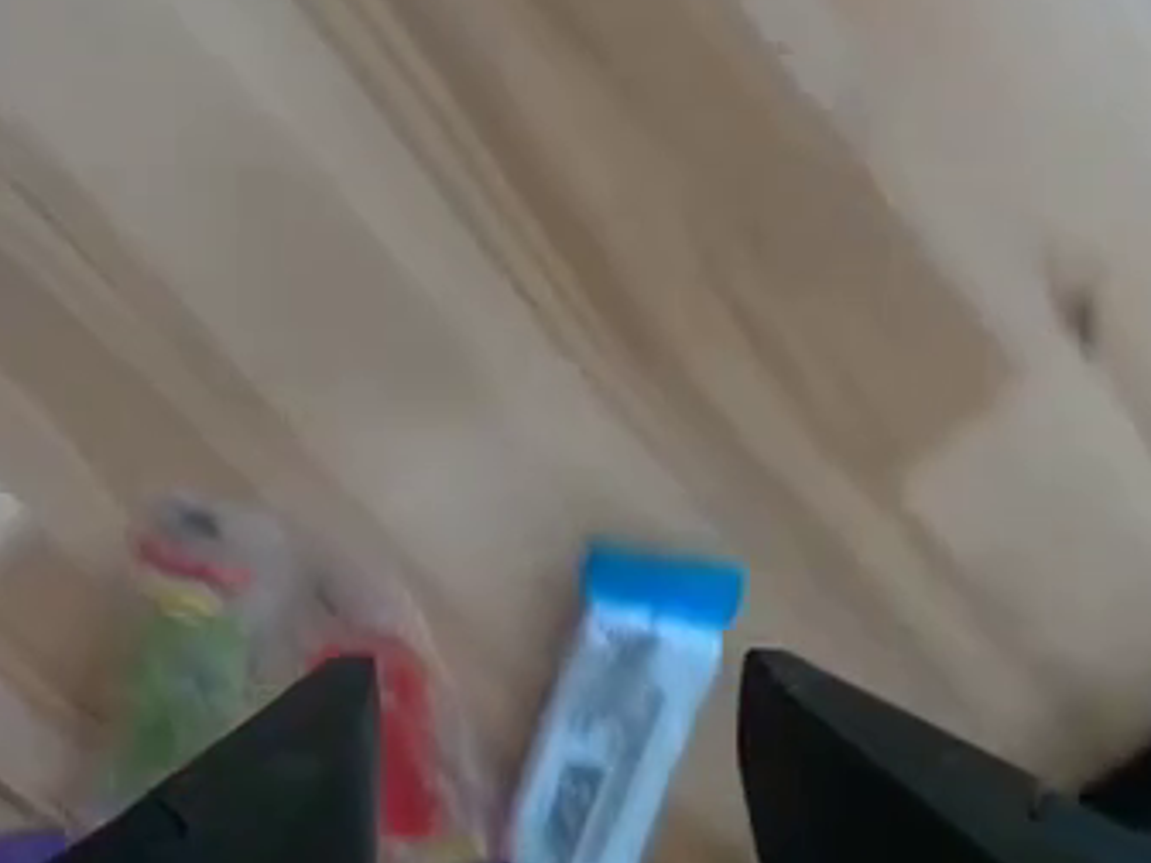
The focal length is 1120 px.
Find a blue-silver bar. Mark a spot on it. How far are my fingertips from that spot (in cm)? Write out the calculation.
Where the fingertips would meet: at (573, 700), depth ≈ 10.9 cm
Blue-silver bar: at (604, 744), depth ≈ 22.9 cm
Forward = object depth - fingertip depth = 22.9 - 10.9 = 12.0 cm
Right of the fingertips ≈ 1.8 cm
Down from the fingertips ≈ 3.0 cm
Straight-line distance = √(forward² + right² + down²) = √(12.0² + 1.8² + 3.0²) = 12.5 cm
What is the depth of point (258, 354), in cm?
21.5
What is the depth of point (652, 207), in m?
0.210
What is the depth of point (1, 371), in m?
0.213
